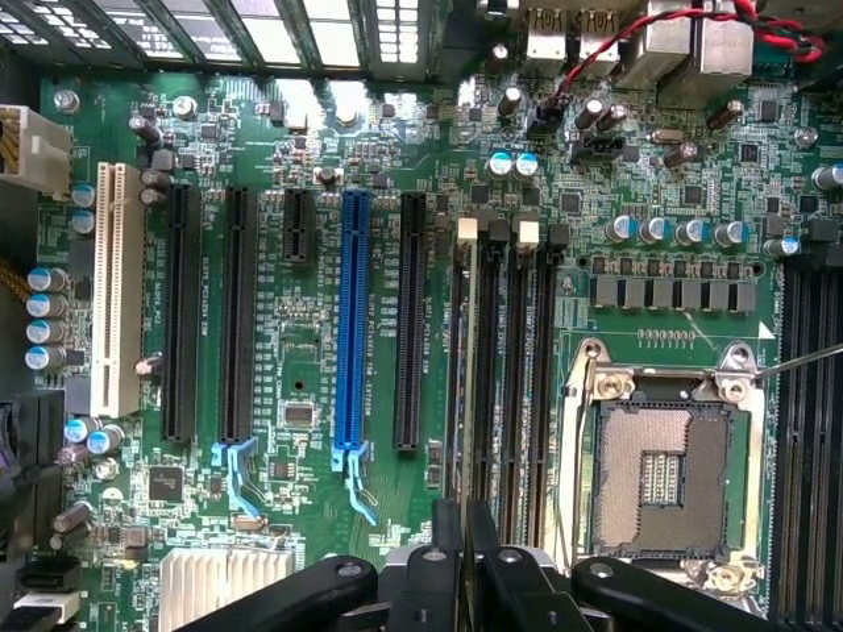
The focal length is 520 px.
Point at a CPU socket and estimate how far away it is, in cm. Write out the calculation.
Position in the image: (659, 475)
Endpoints: (556, 462), (762, 472)
Apparent size = sqrt((762 - 556)^2 + (472 - 462)^2) = 206 px
True size ≈ 8.0 cm
Depth = focal length * true size / apparent size = 520 * 8.0 / 206 = 20.2 cm
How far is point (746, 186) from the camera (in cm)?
19.3
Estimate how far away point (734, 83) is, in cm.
16.9
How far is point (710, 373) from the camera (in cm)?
19.1
